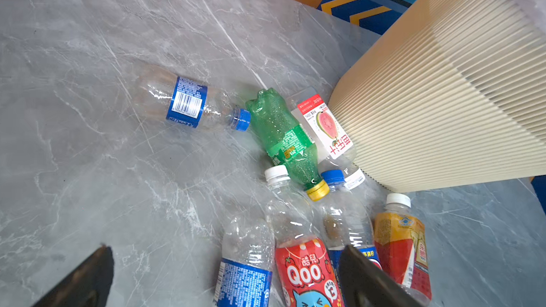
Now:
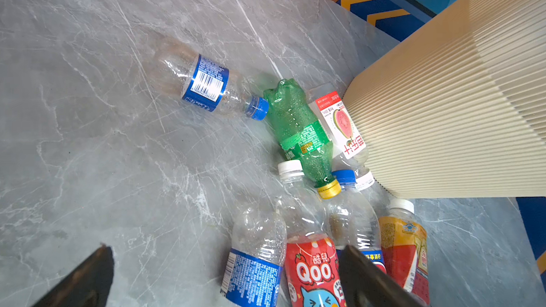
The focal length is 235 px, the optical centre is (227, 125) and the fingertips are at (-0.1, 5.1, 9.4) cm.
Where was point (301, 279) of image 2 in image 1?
[292, 282]
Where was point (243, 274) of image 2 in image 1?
[232, 281]
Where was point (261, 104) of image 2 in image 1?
[242, 115]
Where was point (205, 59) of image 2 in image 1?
[184, 80]
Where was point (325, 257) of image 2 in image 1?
[314, 259]
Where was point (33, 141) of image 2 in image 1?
[31, 173]
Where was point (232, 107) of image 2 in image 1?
[216, 121]
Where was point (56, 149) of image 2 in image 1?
[52, 178]
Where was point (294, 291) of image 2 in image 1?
[287, 296]
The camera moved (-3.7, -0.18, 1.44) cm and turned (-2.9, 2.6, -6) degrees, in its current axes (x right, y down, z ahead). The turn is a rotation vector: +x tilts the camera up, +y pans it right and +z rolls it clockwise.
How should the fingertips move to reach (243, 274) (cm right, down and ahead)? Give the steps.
In image 1: (232, 281)
Lens distortion: small
Corrected for the turn = (232, 281) rotated by (2.9, -2.6, 6) degrees = (206, 264)
Disparity in x = 206 - 243 = -37 px
Pixels from centre = 206 - 227 = -21 px
Depth = (focal length * move right - pixels from centre * move ahead) / disparity = (235 * (-3.7) - (-21) * 1.44) / (-37) = (-869.5 - (-30.24)) / (-37) = -839.26 / (-37) = 22.7 cm
Right of the camera ≈ 1.6 cm
Down from the camera ≈ 13.4 cm
From the fingertips = (right, down, depth) - fingertips = (1.6, 13.4, 22.7) - (-0.1, 5.1, 9.4) = (1.7, 8.3, 13.3) cm
Between the fingers? no
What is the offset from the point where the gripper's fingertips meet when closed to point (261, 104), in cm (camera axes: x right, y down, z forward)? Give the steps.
In image 1: (242, 115)
Lens distortion: small
Corrected for the turn = (242, 115) rotated by (2.9, -2.6, 6) degrees = (233, 104)
Disparity in x = 233 - 261 = -28 px
Pixels from centre = 233 - 227 = 6 px
Depth = (focal length * move right - pixels from centre * move ahead) / disparity = (235 * (-3.7) - 6 * 1.44) / (-28) = (-869.5 - 8.64) / (-28) = -878.14 / (-28) = 31.4 cm
Right of the camera = (x - centre x) * depth / focal length = (261 - 227) * 31.4 / 235 = 4.5 cm
Down from the camera = (y - centre y) * depth / focal length = (104 - 125) * 31.4 / 235 = -2.8 cm
From the fingertips = (right, down, depth) - fingertips = (4.5, -2.8, 31.4) - (-0.1, 5.1, 9.4) = (4.6, -7.9, 22.0) cm
Between the fingers? no
